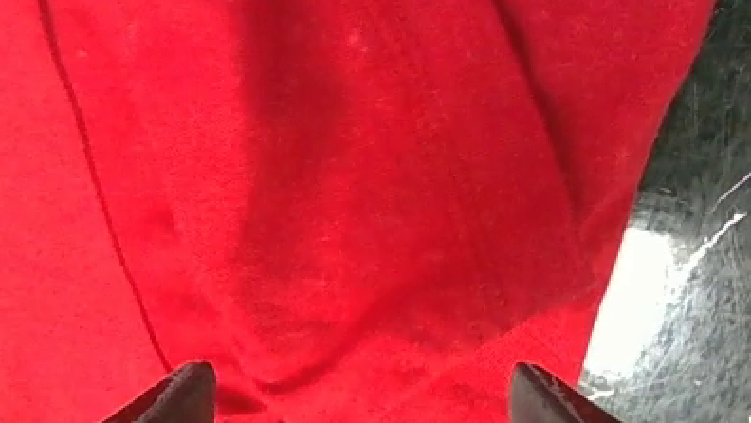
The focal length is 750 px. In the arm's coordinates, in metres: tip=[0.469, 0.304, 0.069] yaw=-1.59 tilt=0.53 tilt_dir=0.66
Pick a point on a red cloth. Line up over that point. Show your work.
Red cloth: pixel (323, 103)
Spot straight below the gripper: (404, 310)
Error right in the picture ≈ -0.021 m
Error up in the picture ≈ 0.047 m
Picture right, in the arm's axes = (cos(yaw), sin(yaw)) = (cos(-1.59), sin(-1.59)) = (-0.019, -1.000)
Picture up, in the arm's axes = (-sin(yaw), cos(yaw)) = (1.000, -0.019)
Move = error right * picture right + error up * picture up = -0.021 * (-0.019, -1.000) + 0.047 * (1.000, -0.019) = (0.047, 0.020) m
Goal = tip + move = (0.469, 0.304) + (0.047, 0.020) = (0.516, 0.324) m
Length of the move = sqrt(0.047^2 + 0.020^2) = 0.051 m
Lined up to begin with (within 0.02 m)? 0.051 >= 0.02, so no
